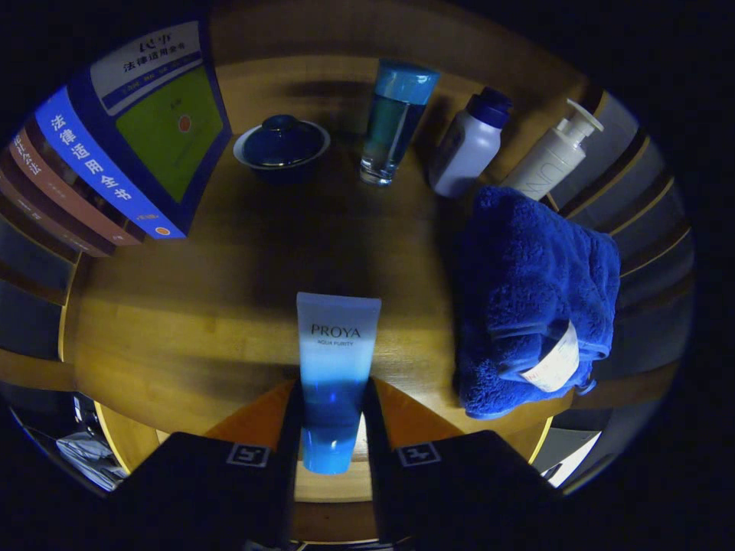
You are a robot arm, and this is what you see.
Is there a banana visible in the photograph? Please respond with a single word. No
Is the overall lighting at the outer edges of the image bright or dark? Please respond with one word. Dark
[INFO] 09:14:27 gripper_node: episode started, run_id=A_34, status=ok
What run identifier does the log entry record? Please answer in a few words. A_34
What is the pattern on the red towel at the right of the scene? The towel is blue, not red.
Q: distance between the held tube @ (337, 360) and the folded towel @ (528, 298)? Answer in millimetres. roughly 104 mm
